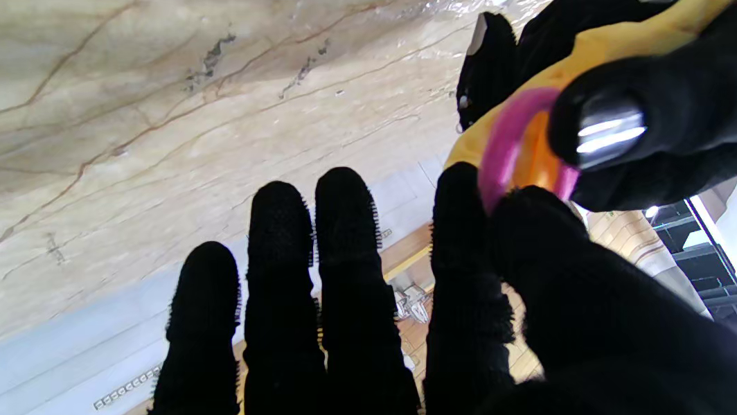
closer one (the surface at [40, 17], the surface at [432, 32]) ... The surface at [40, 17].
closer one (the surface at [504, 62], the surface at [501, 316]) ... The surface at [501, 316].
closer one (the surface at [245, 156], the surface at [35, 15]) ... The surface at [35, 15].
the surface at [134, 6] z distance from camera ... 0.109 meters.
straight-line distance the surface at [501, 316] to the surface at [245, 156] ... 0.197 meters.
the surface at [134, 6] / the surface at [40, 17] distance ... 0.023 meters.
